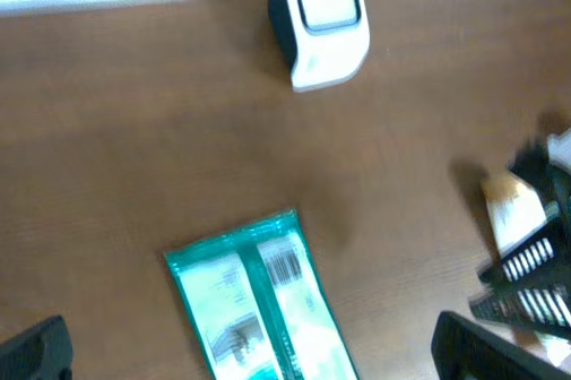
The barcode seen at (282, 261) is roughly 3 cm across.
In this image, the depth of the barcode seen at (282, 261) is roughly 37 cm.
